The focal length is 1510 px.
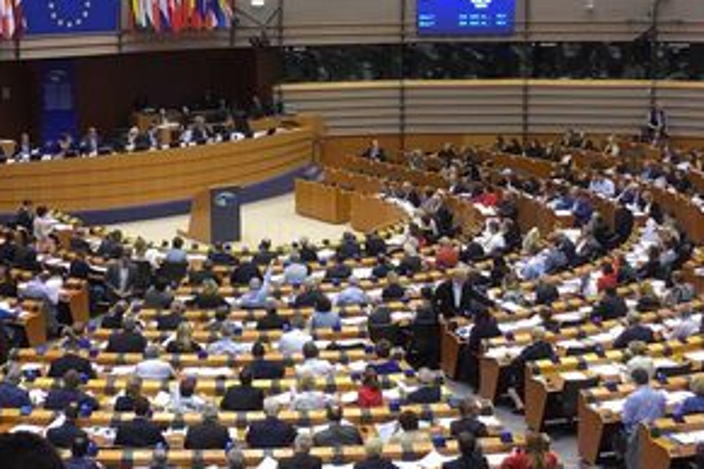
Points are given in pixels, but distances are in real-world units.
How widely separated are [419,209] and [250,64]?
1193 cm

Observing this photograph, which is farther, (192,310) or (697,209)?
(697,209)

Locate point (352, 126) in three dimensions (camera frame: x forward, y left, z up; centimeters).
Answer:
(3905, 1, 276)

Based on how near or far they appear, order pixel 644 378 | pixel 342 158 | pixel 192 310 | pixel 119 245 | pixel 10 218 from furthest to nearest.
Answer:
pixel 342 158 → pixel 10 218 → pixel 119 245 → pixel 192 310 → pixel 644 378

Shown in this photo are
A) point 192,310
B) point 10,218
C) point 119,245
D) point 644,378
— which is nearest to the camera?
point 644,378

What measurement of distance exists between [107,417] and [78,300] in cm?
816

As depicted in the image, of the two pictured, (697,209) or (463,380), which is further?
(697,209)

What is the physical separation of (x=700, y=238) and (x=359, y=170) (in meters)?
10.5

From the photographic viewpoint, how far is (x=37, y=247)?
26.2 meters

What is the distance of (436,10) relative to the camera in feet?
126

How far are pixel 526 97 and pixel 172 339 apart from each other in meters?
21.6

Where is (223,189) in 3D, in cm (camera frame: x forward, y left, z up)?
(3050, 259, 90)

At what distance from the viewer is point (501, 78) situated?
129ft

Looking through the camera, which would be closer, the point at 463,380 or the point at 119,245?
the point at 463,380

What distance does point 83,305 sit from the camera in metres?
23.5

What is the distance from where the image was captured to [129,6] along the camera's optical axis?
35.9 meters

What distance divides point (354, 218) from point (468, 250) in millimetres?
7466

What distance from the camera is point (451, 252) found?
24.0 meters

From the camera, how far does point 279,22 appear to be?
38.4 meters

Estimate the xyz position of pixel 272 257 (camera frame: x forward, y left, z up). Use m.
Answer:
(24.97, 1.32, -0.38)

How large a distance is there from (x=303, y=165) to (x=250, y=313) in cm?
1652

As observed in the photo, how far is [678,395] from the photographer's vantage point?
15914 mm

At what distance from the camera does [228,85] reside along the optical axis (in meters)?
40.9
